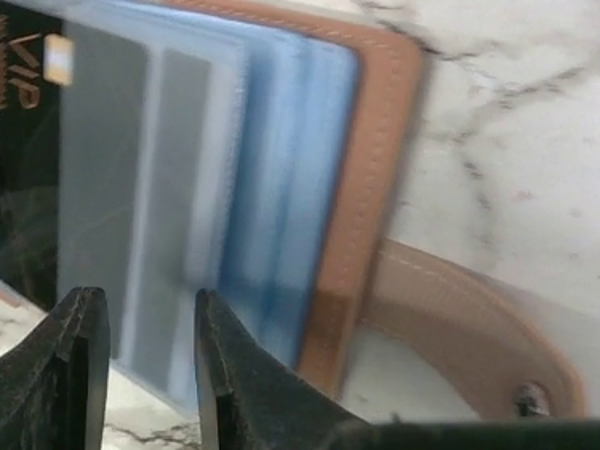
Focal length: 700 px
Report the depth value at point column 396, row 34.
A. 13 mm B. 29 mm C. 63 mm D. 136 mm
D
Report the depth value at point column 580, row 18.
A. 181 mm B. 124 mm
B
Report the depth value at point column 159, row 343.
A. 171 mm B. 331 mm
A
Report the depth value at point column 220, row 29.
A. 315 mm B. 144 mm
B
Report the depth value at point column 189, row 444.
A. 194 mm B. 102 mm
A
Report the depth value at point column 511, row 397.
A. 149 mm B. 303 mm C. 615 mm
A
